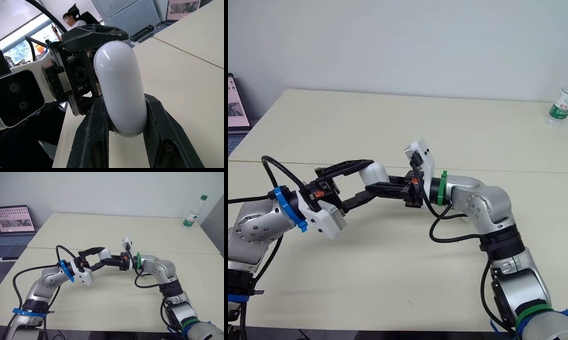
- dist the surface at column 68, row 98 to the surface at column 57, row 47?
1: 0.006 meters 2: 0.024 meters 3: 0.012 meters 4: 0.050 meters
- 4
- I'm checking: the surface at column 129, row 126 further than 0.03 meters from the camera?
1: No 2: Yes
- 2
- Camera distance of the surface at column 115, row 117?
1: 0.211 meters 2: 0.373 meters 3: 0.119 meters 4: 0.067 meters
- 4
